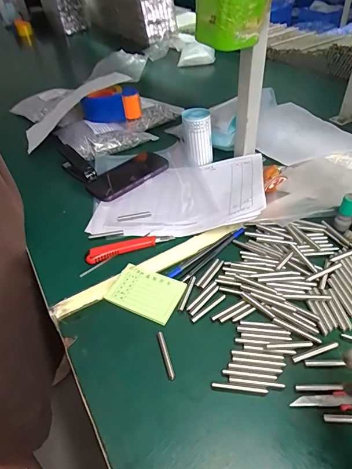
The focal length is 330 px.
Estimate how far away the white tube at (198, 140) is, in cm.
66.3
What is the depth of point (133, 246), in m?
0.511
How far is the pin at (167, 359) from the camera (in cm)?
38.4
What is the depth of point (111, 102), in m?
0.759
